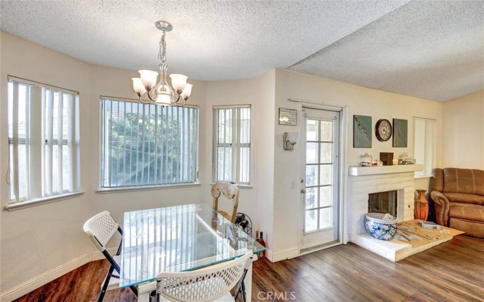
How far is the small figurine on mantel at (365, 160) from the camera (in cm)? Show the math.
Opposite edges: (359, 159), (372, 159)
True span ~ 22.2 cm
Apparent span = 372 - 359 = 13 px
Focal length ~ 200 px
Distance = focal length * true span / apparent span = 200 * 22.2 / 13 = 341.5 cm
